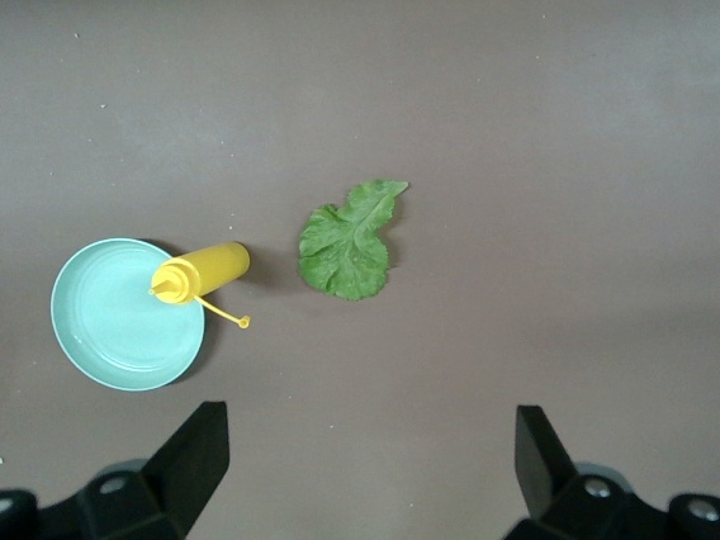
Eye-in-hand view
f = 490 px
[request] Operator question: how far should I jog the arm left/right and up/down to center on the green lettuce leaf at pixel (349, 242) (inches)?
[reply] left by 2.3 in and up by 0.1 in
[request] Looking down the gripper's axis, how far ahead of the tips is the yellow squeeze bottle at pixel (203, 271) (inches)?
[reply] around 13.2 in
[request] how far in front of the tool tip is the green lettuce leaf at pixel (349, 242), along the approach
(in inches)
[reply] around 17.2 in
